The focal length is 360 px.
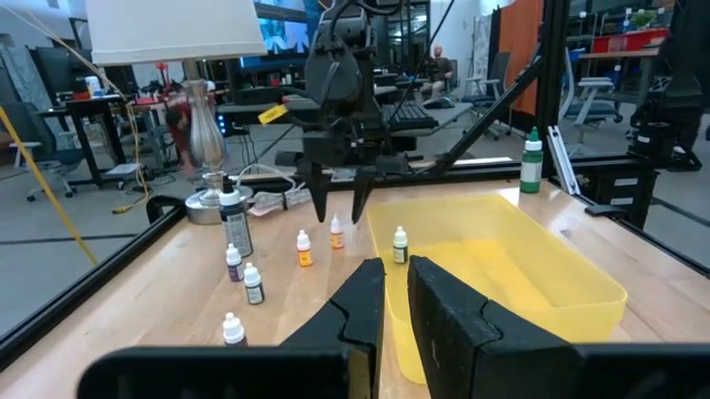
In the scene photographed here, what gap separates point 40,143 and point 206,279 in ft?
12.85

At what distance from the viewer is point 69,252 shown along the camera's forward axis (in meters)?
2.37

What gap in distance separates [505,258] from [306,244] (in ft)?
0.85

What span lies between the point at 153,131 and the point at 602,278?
14.110 ft

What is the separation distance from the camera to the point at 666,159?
69.5cm

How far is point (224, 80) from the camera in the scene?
4.244 feet

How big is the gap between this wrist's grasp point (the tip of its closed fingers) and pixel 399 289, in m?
0.32

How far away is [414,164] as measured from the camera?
0.84m

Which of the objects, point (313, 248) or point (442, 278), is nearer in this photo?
point (442, 278)

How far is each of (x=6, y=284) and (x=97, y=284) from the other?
7.643 ft

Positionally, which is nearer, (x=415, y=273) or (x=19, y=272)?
(x=415, y=273)

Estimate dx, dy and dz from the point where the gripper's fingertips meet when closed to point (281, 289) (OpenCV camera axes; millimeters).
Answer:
(-103, 86, 325)

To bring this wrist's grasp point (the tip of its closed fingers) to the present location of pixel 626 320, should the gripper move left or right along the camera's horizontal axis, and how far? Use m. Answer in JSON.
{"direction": "right", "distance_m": 0.247}

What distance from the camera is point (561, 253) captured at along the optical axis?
1.167 feet

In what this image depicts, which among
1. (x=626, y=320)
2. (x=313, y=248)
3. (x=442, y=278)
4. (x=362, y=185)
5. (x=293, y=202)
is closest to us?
(x=442, y=278)

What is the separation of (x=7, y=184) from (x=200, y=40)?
5.25 metres

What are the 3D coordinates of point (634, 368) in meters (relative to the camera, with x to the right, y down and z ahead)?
(0.028, 0.017, 0.036)

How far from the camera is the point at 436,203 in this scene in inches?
19.74

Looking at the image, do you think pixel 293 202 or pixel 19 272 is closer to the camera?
pixel 293 202

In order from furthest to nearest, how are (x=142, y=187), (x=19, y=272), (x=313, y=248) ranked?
(x=142, y=187) → (x=19, y=272) → (x=313, y=248)

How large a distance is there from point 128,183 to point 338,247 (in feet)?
13.21

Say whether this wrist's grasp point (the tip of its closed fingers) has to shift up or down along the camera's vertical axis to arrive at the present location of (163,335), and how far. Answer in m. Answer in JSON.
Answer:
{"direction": "down", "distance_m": 0.119}

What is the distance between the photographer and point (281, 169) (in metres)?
0.75

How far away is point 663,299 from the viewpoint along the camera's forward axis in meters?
0.36

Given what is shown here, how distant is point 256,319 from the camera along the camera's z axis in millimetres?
386

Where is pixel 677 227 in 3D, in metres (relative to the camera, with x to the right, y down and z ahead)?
(1.841, 0.142, 2.048)

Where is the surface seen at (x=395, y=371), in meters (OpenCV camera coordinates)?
(0.032, 0.145, 0.307)
